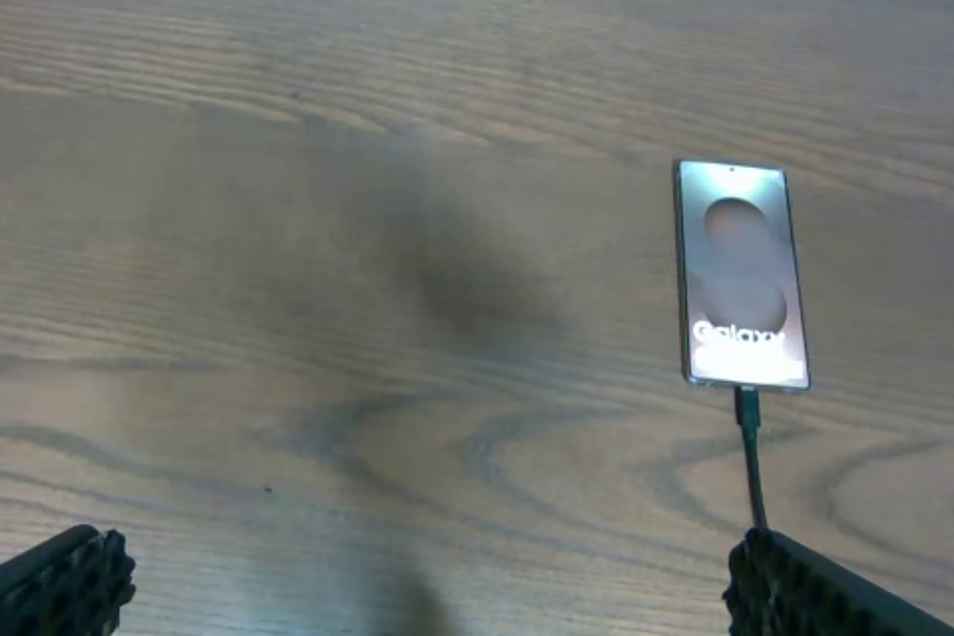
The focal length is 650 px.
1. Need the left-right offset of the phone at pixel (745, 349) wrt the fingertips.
0.198 m to the right or so.
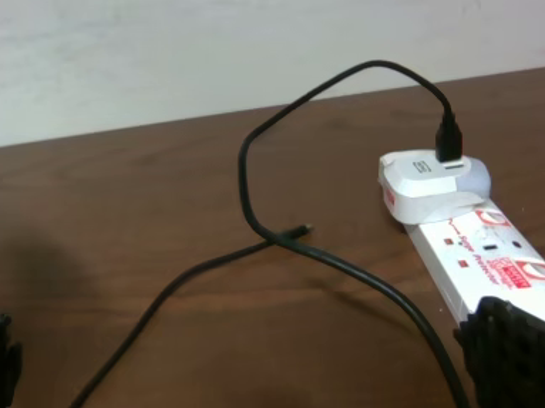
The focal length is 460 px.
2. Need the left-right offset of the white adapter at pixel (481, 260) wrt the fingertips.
0.158 m to the right or so.
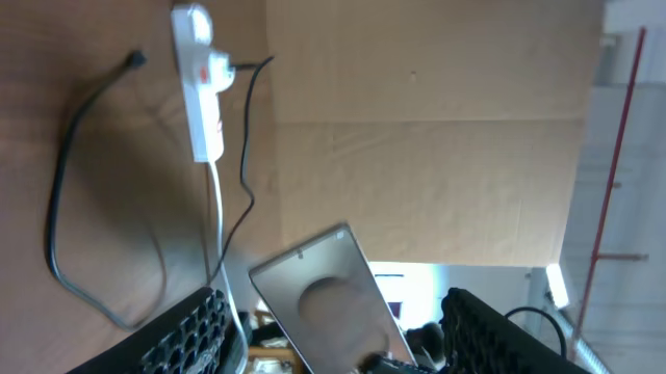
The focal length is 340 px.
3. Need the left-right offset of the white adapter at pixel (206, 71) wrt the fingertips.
0.165 m to the left or so.
